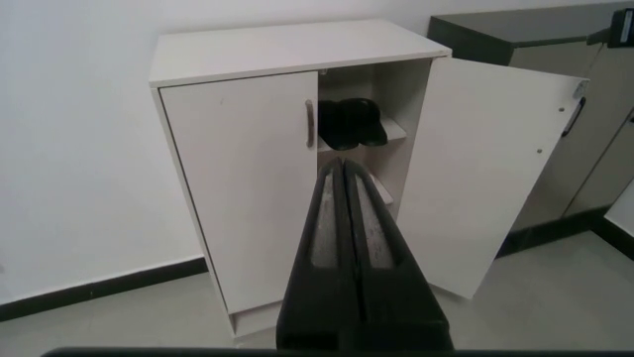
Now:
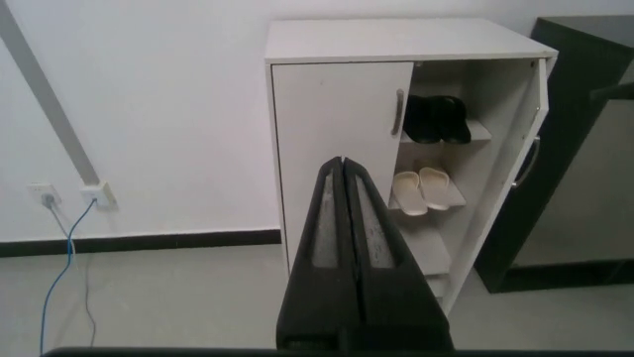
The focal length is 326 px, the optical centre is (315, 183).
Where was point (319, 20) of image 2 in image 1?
[215, 31]
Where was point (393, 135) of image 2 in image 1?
[309, 147]
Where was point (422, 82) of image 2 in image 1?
[332, 86]
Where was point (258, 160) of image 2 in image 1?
[172, 187]
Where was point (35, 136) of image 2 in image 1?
out of view
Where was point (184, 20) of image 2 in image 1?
[50, 40]
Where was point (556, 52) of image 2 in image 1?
[450, 50]
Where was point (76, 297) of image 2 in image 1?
out of view
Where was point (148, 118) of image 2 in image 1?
[24, 158]
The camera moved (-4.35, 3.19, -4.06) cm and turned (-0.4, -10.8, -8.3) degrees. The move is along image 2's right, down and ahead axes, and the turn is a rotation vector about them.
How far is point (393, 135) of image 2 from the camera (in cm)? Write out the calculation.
Match in image 1: (309, 147)
Lens distortion: small
With the camera's turn undone = (309, 147) rotated by (0.4, 10.8, 8.3) degrees = (376, 148)
Shift in x = 376 − 393 = -17 px
Pixels from centre = 376 − 315 = 61 px
Depth = (focal length × move right − pixels from centre × move ahead) ÷ shift = (326 × (-4.35) − 61 × (-4.06)) ÷ (-17) = (-1418.1 − (-247.66)) ÷ (-17) = -1170.44 ÷ (-17) = 68.8 cm
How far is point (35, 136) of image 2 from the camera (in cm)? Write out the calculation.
Match in image 1: out of view, so can't triangulate
Depth ≈ 93.0 cm
